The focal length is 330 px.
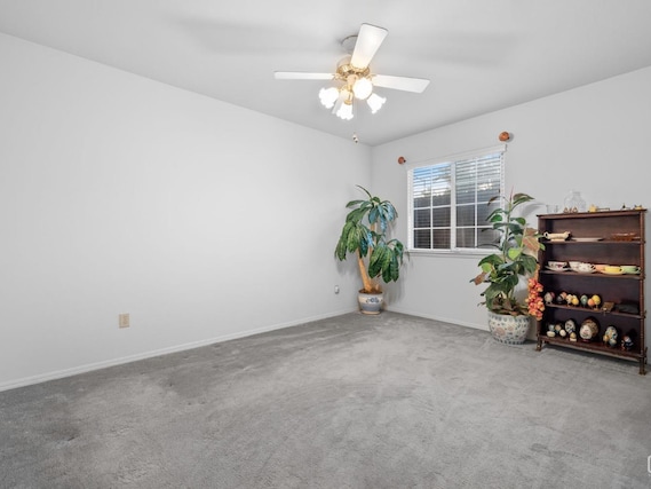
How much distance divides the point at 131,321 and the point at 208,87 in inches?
93.5

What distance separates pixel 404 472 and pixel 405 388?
0.91 m

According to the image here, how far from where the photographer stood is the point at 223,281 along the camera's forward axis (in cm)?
364

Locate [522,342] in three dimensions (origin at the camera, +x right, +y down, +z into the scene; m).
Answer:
(2.09, 1.04, 3.48)

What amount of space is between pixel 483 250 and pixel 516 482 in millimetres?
2954

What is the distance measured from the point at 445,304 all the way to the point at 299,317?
197cm

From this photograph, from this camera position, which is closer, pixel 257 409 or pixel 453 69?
pixel 257 409

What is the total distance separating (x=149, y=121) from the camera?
3120 millimetres

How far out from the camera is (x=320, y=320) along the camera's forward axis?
454cm

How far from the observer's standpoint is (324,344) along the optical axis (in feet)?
11.5

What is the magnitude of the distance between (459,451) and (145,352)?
2.76m

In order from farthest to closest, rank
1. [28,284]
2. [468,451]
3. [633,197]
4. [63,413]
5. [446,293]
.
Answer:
1. [446,293]
2. [633,197]
3. [28,284]
4. [63,413]
5. [468,451]

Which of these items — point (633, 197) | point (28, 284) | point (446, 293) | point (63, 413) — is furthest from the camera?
point (446, 293)

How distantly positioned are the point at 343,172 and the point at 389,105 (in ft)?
4.68

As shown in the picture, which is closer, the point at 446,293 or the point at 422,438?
the point at 422,438

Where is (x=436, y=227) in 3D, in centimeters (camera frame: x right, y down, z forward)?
(155, -24, 458)

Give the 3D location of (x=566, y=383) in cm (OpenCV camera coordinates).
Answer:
(186, 107, 252)

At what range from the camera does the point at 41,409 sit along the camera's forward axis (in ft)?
7.05

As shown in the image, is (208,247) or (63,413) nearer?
(63,413)

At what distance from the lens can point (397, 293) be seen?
4.99 m

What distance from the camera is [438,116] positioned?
13.1 feet

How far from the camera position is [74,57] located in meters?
2.70

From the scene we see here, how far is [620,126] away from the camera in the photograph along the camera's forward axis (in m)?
3.05
